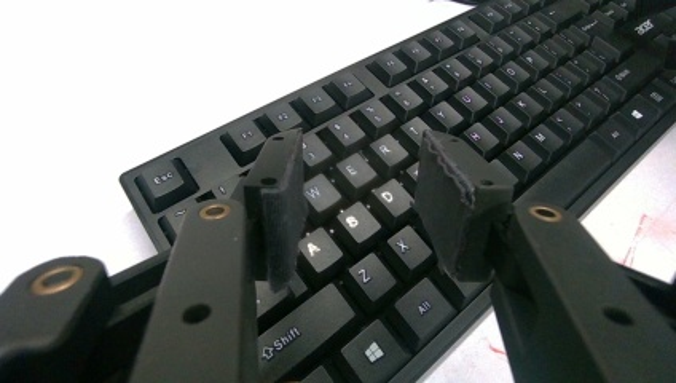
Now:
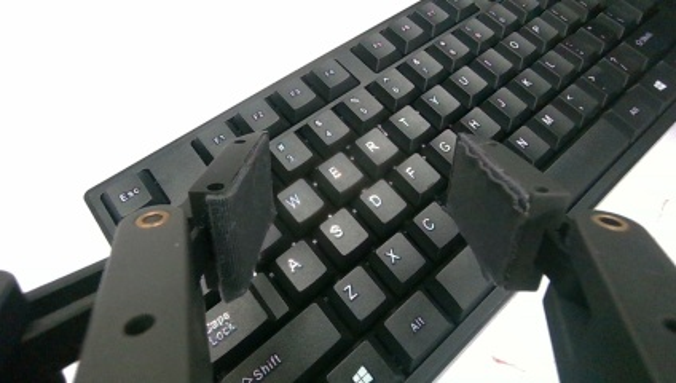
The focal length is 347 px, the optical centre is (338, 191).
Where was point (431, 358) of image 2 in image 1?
[436, 339]
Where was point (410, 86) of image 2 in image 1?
[419, 101]
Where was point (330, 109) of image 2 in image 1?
[348, 115]
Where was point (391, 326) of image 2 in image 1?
[400, 308]
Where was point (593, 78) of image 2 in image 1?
[580, 105]
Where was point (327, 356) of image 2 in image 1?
[342, 332]
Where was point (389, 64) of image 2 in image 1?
[401, 81]
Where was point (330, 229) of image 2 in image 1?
[347, 219]
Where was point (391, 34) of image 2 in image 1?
[403, 55]
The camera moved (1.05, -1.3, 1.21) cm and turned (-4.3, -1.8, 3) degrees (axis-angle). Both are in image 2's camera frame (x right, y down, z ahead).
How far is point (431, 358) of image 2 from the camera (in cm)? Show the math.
Match in image 1: (436, 339)
Lens distortion: small
With the camera's turn undone = (436, 339) rotated by (4.3, 1.8, -3) degrees = (452, 305)
Shift in y = 305 - 358 = -53 px
Pixels from centre = 305 - 191 = 114 px
Depth = (focal length * move down - pixels from centre * move ahead) / shift = (347 * (-1.3) - 114 * 1.21) / (-53) = (-451.1 - 137.94) / (-53) = -589.04 / (-53) = 11.1 cm
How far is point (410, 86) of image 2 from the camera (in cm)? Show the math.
Match in image 1: (419, 101)
Lens distortion: small
With the camera's turn undone = (419, 101) rotated by (4.3, 1.8, -3) degrees = (427, 67)
Shift in y = 67 - 86 = -19 px
Pixels from centre = 67 - 191 = -124 px
Depth = (focal length * move down - pixels from centre * move ahead) / shift = (347 * (-1.3) - (-124) * 1.21) / (-19) = (-451.1 - (-150.04)) / (-19) = -301.06 / (-19) = 15.8 cm
